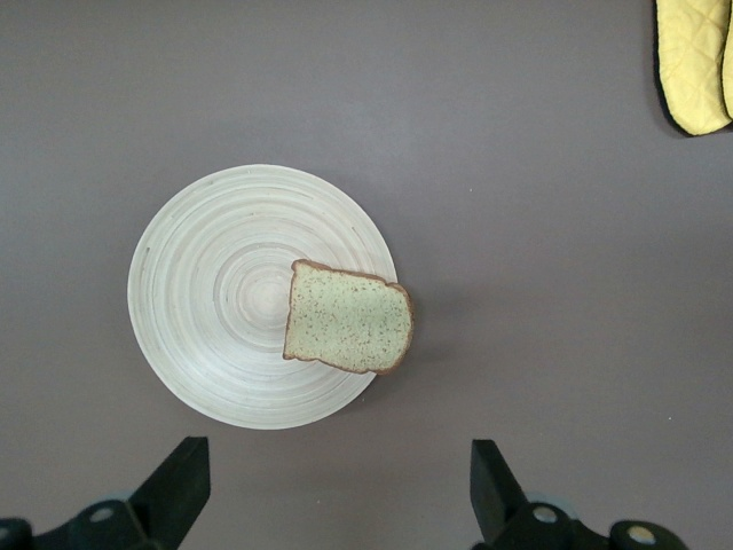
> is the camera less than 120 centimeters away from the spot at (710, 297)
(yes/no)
yes
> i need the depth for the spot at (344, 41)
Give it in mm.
486 millimeters
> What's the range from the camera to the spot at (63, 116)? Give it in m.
0.49 meters
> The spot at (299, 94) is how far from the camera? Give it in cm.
49 centimeters
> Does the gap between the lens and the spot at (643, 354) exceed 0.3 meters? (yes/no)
yes
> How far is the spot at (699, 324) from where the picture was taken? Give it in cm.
53 centimeters
